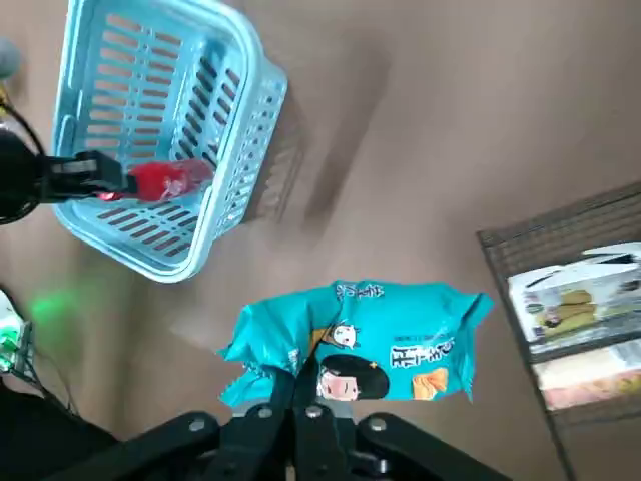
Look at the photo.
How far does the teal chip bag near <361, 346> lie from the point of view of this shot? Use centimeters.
15.1cm.
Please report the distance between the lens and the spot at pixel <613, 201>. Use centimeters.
47.1cm.
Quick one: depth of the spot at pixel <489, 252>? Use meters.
0.527m.
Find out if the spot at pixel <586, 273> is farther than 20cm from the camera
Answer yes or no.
Yes.
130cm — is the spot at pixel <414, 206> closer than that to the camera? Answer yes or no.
Yes.
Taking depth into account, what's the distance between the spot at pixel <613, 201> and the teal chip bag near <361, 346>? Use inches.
18.8in.
